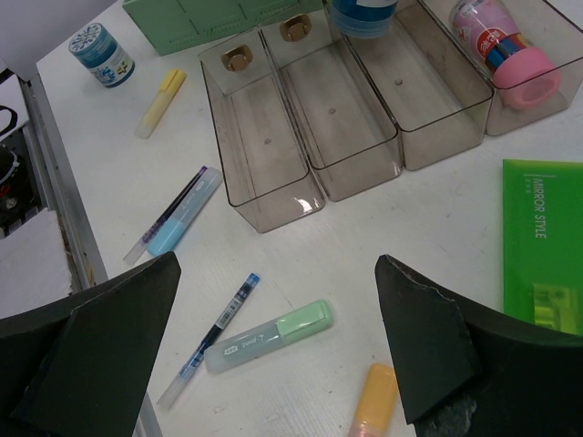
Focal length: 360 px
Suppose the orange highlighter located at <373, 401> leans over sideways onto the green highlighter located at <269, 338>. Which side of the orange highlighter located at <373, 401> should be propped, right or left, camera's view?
left
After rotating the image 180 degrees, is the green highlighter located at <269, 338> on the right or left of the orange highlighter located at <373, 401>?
right
